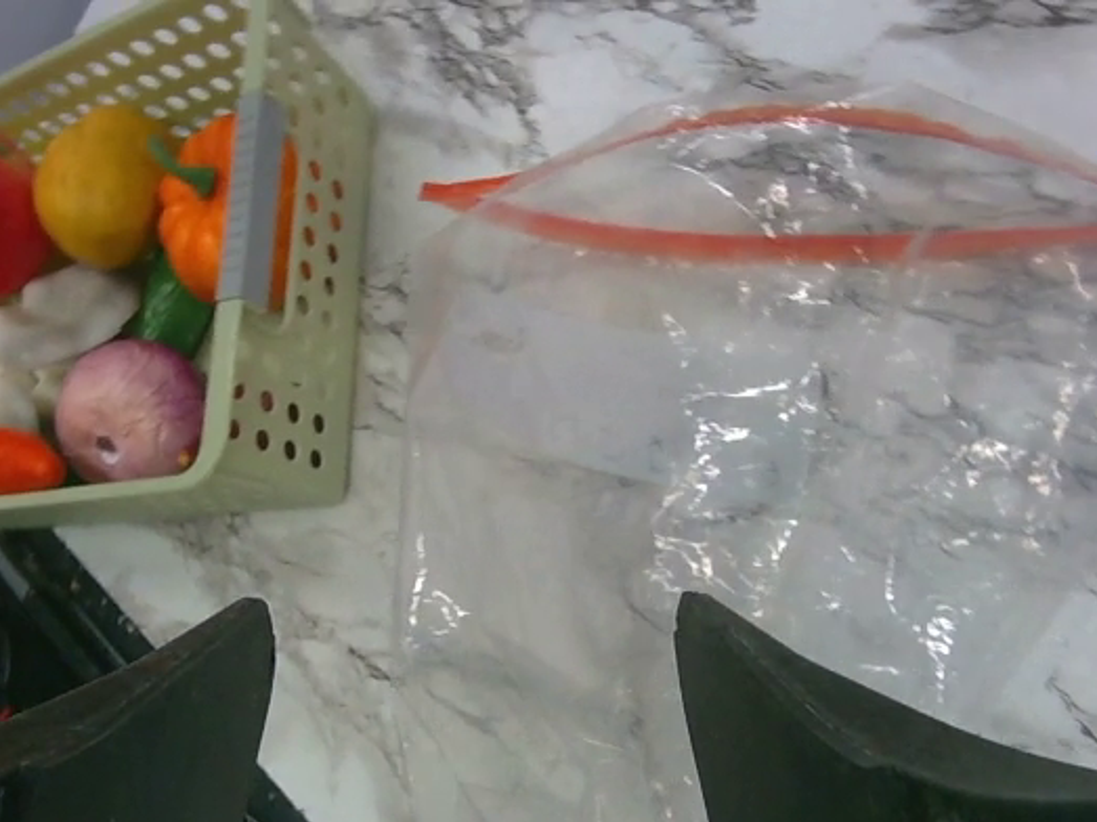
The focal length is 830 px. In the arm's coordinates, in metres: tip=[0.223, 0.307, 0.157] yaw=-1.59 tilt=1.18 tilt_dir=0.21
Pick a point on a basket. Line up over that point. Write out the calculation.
Basket: pixel (189, 61)
Where the gripper would land: (690, 660)
Gap right in the image: about -0.187 m
Gap up in the image: about 0.261 m
Image right, in the arm's axes = (cos(yaw), sin(yaw)) = (cos(-1.59), sin(-1.59)) = (-0.019, -1.000)
Image up, in the arm's axes = (-sin(yaw), cos(yaw)) = (1.000, -0.019)
Move = gap right * image right + gap up * image up = -0.187 * (-0.019, -1.000) + 0.261 * (1.000, -0.019) = (0.265, 0.182) m
Goal = tip + move = (0.223, 0.307) + (0.265, 0.182) = (0.488, 0.489) m
Length of the move = sqrt(0.265^2 + 0.182^2) = 0.321 m
Lined up already (within 0.02 m)? 0.321 >= 0.02, so no
